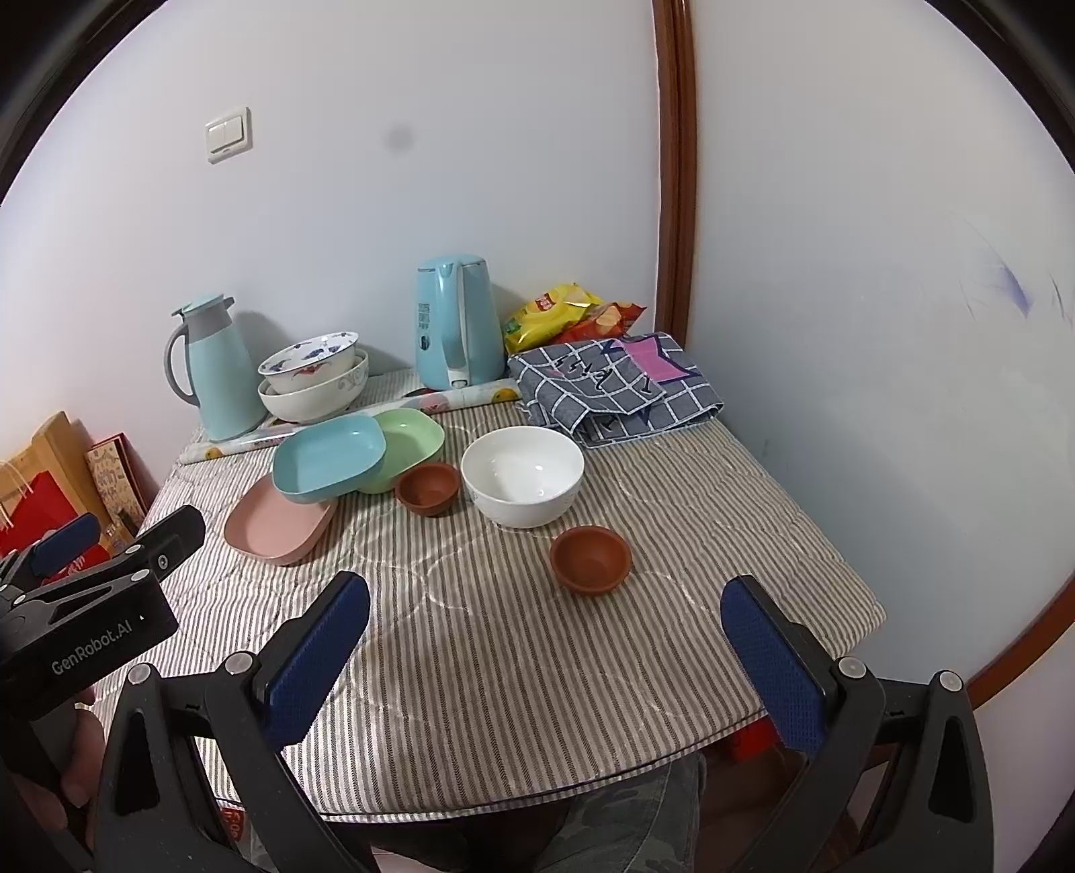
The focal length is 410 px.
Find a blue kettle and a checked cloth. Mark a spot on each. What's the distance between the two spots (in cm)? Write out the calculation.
Blue kettle: pixel (459, 322), depth: about 53.0 cm
Checked cloth: pixel (615, 385), depth: about 58.0 cm
Gap across the image: about 22.9 cm
Depth gap = 58.0 - 53.0 = 5.0 cm
Distance = sqrt(gap across the image^2 + depth gap^2) = sqrt(22.9^2 + 5.0^2) = 23.4 cm
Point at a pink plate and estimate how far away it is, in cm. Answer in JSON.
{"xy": [279, 526], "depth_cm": 41.0}
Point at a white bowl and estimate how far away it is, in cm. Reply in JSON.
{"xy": [523, 475], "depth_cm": 45.4}
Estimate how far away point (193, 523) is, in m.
0.124
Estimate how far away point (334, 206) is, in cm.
54.2
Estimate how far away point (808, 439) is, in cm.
53.1
